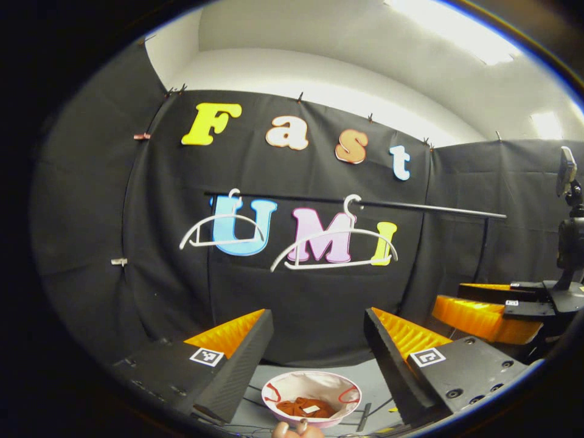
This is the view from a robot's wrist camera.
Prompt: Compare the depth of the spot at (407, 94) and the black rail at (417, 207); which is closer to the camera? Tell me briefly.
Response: The black rail at (417, 207), by the look of it.

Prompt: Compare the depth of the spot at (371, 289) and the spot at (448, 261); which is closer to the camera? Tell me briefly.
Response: The spot at (448, 261), by the look of it.

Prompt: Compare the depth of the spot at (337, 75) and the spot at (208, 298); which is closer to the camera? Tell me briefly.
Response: The spot at (208, 298), by the look of it.

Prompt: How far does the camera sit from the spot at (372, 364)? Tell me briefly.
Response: Approximately 98.7 cm.

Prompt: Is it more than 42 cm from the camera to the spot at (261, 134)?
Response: Yes

